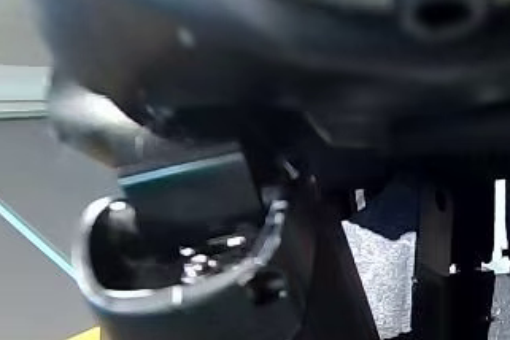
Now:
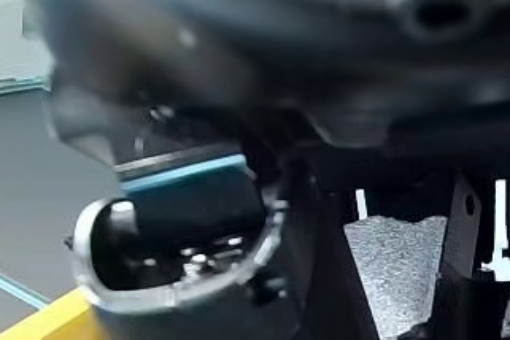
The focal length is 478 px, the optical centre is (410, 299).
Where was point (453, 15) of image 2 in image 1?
on the gripper
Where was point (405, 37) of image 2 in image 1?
on the gripper
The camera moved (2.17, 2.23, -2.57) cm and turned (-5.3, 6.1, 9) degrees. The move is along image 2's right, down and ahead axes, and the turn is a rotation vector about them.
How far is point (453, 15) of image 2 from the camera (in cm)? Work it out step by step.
Same point in image 1: it moves with the camera, so can't triangulate
Depth by eye ≈ 5.0 cm
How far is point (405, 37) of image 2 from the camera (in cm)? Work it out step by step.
Same point in image 1: it moves with the camera, so can't triangulate
Depth by eye ≈ 5.2 cm
